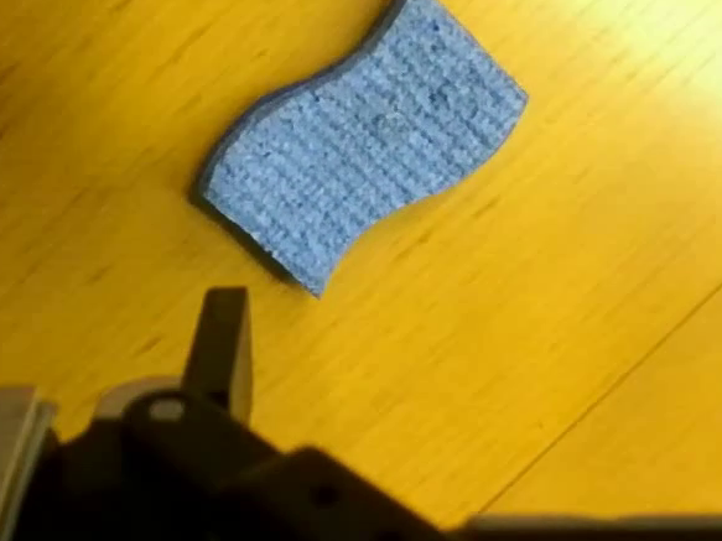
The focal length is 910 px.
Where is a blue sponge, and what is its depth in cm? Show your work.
Position in the image: (374, 133)
Edges: (245, 236), (477, 43)
Size in the image = sqrt((477 - 245)**2 + (236 - 43)**2) = 302 px
Real size ~ 11.2 cm
Depth = focal length * real size / size in the image = 910 * 11.2 / 302 = 33.7 cm
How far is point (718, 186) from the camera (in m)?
0.372
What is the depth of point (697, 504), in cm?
40.4
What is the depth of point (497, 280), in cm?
37.2
